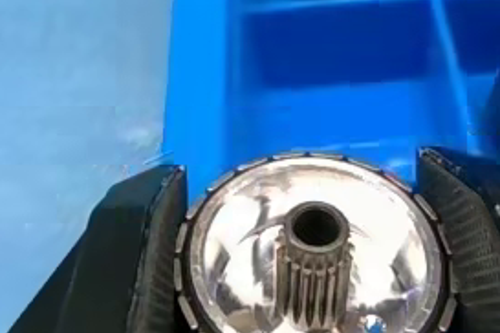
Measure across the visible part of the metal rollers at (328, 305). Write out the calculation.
Real span ≈ 3.3 cm
Edges: (180, 305), (455, 305)
Apparent span = 455 − 180 = 275 px
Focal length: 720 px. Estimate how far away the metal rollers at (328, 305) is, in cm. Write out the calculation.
Depth = focal length × real span ÷ apparent span = 720 × 3.3 ÷ 275 = 8.6 cm
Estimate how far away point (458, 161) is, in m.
0.095
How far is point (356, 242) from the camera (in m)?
0.092
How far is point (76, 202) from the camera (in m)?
0.225
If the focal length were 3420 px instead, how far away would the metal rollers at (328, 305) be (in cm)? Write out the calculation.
Depth = focal length × real span ÷ apparent span = 3420 × 3.3 ÷ 275 = 41.0 cm
